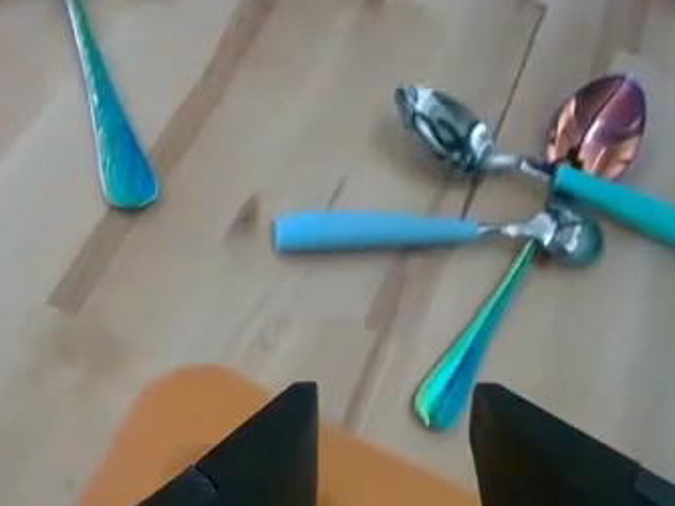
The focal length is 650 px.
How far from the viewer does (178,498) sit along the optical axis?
2.57 inches

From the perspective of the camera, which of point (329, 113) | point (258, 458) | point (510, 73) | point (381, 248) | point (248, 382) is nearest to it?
point (258, 458)

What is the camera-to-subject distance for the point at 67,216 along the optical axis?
0.249 meters

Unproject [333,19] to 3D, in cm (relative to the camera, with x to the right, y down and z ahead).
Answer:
(-0.2, -11.2, 32.1)

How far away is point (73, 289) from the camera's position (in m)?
0.238

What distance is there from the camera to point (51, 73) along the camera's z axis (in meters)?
0.272

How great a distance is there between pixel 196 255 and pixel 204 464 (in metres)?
0.187

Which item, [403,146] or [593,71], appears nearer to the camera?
[403,146]

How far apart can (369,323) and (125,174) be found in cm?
11.3

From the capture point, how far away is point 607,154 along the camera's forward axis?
0.304 m

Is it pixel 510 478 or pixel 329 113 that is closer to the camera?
pixel 510 478

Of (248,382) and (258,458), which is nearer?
(258,458)

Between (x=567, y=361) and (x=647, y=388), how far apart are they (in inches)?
1.56

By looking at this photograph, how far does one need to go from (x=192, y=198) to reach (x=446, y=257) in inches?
4.30

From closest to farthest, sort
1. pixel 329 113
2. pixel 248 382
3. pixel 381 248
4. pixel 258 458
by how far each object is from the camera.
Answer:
pixel 258 458 < pixel 248 382 < pixel 381 248 < pixel 329 113

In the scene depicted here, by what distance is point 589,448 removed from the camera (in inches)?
3.08

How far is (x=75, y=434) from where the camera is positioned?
0.218 meters

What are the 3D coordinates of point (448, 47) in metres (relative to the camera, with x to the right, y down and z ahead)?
(0.055, -0.102, 0.332)

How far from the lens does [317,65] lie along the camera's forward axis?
0.307 m

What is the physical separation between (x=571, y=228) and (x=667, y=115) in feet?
0.353

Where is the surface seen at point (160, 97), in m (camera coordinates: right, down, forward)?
(-0.075, -0.065, 0.280)

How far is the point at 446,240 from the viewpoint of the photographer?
27.9cm

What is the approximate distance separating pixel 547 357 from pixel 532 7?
0.197 m
